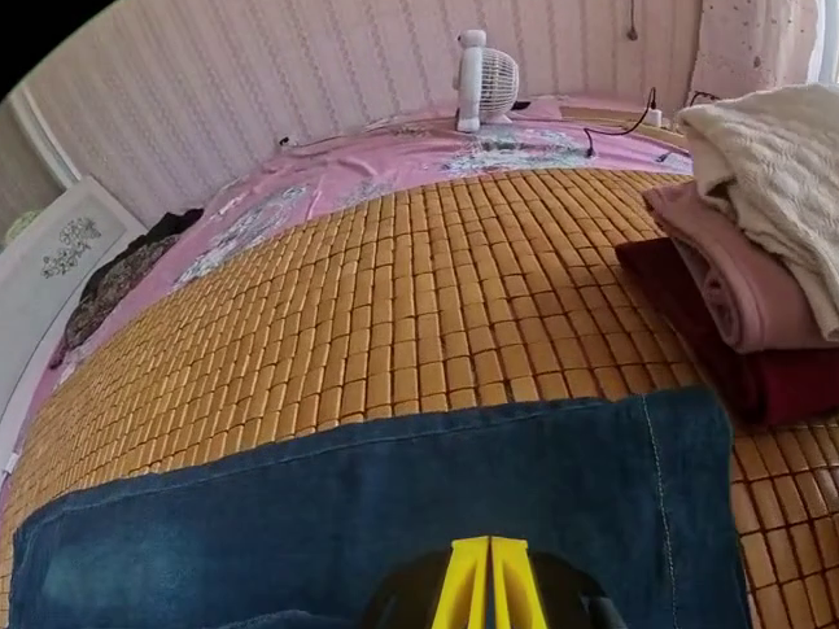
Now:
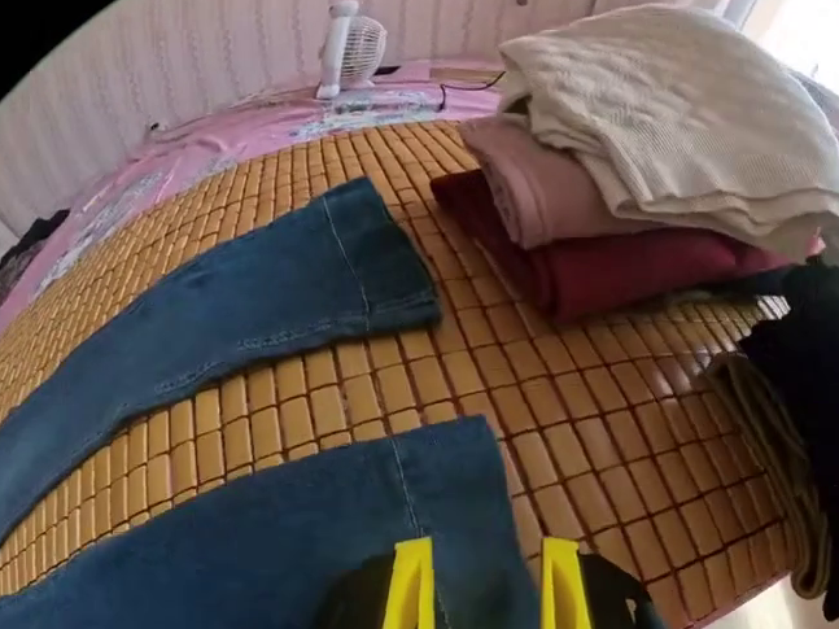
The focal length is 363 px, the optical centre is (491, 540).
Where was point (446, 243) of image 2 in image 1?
[640, 319]
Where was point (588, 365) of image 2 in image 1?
[777, 472]
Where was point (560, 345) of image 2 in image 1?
[754, 449]
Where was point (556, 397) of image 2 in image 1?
[752, 504]
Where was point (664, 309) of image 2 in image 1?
[836, 414]
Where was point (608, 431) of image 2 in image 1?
[791, 543]
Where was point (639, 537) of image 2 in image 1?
out of view
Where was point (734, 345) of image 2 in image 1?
out of view
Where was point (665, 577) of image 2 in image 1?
out of view
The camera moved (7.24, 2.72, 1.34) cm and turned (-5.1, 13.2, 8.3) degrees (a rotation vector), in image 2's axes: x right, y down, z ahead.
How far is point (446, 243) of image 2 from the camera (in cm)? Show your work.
Match in image 1: (640, 319)
Lens distortion: too large to triangulate
Estimated depth ~ 24.6 cm
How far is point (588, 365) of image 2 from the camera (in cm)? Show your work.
Match in image 1: (777, 472)
Lens distortion: too large to triangulate
Estimated depth ~ 22.6 cm
